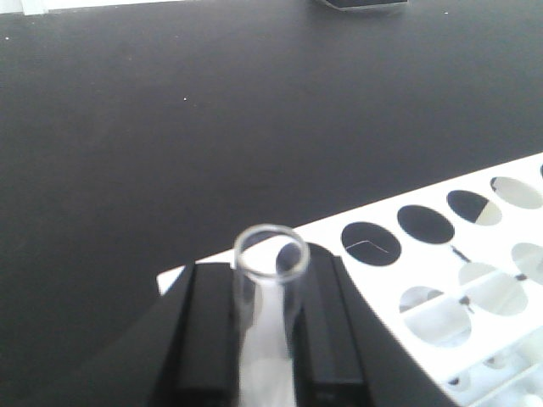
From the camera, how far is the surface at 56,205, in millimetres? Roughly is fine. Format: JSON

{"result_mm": 311}

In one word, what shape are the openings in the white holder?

round

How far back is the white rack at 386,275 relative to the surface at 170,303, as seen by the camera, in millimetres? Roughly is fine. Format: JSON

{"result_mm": 72}

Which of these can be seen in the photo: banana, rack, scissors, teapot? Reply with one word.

rack

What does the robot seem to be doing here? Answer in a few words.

handling a tube at a rack

